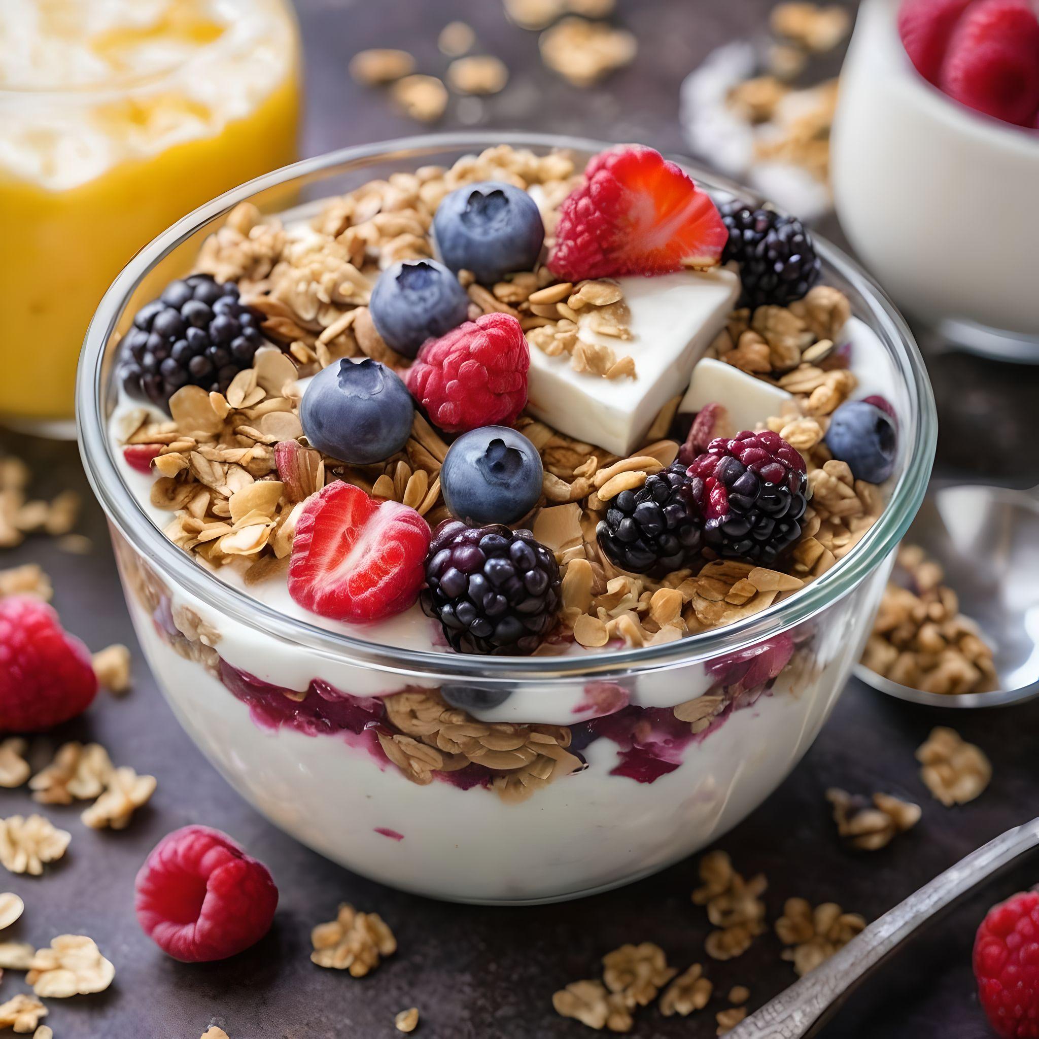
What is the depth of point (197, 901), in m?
0.544
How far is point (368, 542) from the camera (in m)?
0.509
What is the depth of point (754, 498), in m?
0.516
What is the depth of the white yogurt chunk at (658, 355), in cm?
54.2
